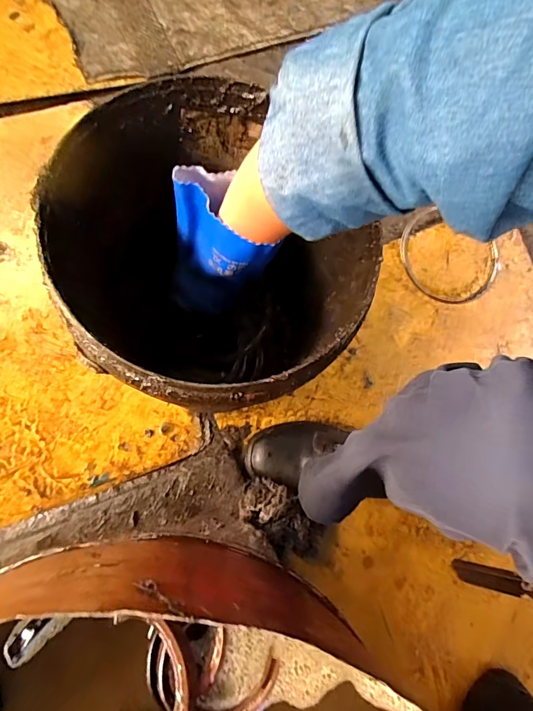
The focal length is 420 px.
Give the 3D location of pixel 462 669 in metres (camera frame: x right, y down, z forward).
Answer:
(0.286, 0.458, 0.611)

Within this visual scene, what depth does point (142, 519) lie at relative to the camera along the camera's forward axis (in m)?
0.574

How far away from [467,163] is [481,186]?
0.041 ft

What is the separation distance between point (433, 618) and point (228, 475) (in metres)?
0.369

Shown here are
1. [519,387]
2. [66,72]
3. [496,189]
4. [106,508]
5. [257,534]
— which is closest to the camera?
[496,189]

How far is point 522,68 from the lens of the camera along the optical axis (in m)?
0.149

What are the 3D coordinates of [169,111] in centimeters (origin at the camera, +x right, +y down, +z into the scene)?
(-9.5, -23.9, 41.0)

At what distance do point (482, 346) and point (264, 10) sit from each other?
0.744 m

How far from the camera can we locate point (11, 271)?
26.43 inches

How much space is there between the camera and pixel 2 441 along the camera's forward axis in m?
0.605

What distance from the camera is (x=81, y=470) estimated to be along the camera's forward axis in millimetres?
602

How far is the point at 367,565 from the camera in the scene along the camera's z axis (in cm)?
61.7

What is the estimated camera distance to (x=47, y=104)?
0.725 m

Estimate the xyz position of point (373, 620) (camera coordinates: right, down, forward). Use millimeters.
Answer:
(153, 378, 597)

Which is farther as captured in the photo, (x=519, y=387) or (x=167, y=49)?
(x=167, y=49)

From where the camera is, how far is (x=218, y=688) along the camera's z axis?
0.944 feet

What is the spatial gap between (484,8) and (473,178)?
0.062m

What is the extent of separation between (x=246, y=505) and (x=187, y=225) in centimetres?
37.0

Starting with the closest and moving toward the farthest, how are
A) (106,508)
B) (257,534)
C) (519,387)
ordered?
1. (519,387)
2. (257,534)
3. (106,508)

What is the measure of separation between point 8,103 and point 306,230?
717mm

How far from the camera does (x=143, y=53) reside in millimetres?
762

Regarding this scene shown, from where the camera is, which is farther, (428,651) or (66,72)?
(66,72)

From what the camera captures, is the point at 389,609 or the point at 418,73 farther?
the point at 389,609
